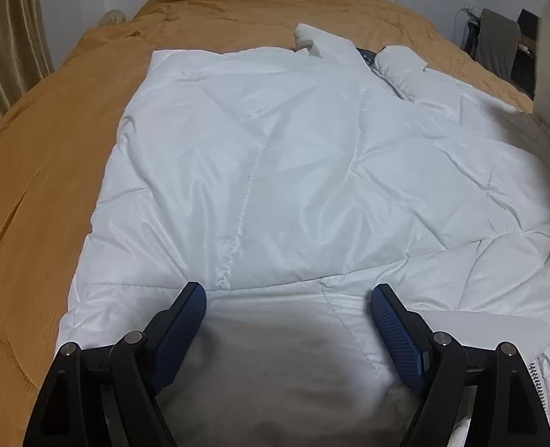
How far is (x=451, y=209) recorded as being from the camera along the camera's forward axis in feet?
0.450

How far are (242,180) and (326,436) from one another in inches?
4.94

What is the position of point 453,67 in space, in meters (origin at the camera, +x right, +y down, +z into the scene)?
(0.603, -0.535, 0.589)

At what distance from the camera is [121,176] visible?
0.133 metres

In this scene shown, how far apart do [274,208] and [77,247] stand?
0.562ft

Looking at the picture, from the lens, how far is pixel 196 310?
0.324 feet

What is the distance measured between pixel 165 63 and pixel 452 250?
0.255 m

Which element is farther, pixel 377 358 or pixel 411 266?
pixel 411 266

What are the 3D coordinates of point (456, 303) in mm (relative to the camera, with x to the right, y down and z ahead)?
(99, 45, 109)

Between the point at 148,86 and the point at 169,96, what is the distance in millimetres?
28

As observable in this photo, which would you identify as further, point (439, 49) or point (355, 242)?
point (439, 49)

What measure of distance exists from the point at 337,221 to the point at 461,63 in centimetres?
108.2

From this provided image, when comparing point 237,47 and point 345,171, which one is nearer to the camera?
point 345,171

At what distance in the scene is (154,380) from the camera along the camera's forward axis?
0.060 m

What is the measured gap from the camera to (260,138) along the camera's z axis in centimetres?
14.3

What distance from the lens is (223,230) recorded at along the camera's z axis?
12.5cm

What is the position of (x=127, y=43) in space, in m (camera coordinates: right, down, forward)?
(-0.400, -0.471, 0.467)

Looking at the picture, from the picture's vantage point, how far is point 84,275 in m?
0.110

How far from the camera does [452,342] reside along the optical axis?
6.2 centimetres

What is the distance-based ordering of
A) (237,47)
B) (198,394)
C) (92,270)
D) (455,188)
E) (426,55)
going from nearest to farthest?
(198,394) → (92,270) → (455,188) → (237,47) → (426,55)

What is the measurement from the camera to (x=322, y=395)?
3.32 inches

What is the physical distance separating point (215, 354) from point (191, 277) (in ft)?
0.129

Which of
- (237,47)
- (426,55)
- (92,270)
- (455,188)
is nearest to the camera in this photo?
(92,270)
